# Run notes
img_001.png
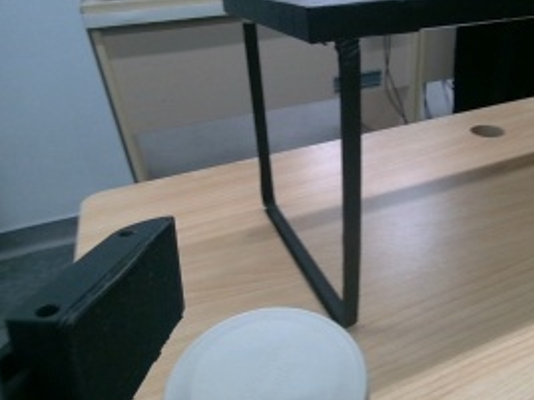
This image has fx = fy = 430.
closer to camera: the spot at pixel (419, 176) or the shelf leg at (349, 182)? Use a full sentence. Checking the spot at pixel (419, 176) against the shelf leg at (349, 182), the one with less depth is the shelf leg at (349, 182).
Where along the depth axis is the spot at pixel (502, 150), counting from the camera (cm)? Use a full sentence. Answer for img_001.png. Measured from the camera, the spot at pixel (502, 150) is 70.7 cm away.
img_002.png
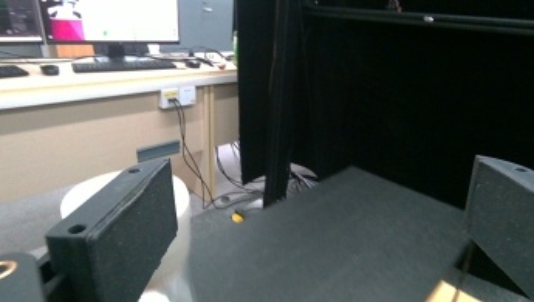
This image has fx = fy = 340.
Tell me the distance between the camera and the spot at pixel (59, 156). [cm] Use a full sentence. The estimated depth of the spot at pixel (59, 156) from the camera is 137.4 cm.
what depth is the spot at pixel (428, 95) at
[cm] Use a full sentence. The spot at pixel (428, 95) is at a depth of 117.0 cm.
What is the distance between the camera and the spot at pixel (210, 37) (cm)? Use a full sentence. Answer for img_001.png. From the look of it, the spot at pixel (210, 37) is 156.9 cm from the camera.
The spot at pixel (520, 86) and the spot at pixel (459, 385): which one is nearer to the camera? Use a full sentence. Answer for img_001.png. From the camera's viewpoint, the closer of the spot at pixel (520, 86) and the spot at pixel (459, 385) is the spot at pixel (459, 385).
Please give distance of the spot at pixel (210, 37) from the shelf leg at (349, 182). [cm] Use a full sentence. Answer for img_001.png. The spot at pixel (210, 37) and the shelf leg at (349, 182) sit about 138.9 cm from each other.
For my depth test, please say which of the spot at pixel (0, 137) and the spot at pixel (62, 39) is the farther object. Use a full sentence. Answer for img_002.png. Checking the spot at pixel (0, 137) against the spot at pixel (62, 39), the farther from the camera turns out to be the spot at pixel (62, 39).
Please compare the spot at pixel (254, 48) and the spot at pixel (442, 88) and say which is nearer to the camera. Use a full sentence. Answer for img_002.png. Of the spot at pixel (254, 48) and the spot at pixel (442, 88), the lower depth value goes to the spot at pixel (442, 88).
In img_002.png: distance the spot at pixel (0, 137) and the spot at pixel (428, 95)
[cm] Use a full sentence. Taking depth into account, the spot at pixel (0, 137) and the spot at pixel (428, 95) are 152.1 cm apart.
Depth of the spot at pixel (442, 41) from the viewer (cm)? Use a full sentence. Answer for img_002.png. The estimated depth of the spot at pixel (442, 41) from the camera is 109.7 cm.
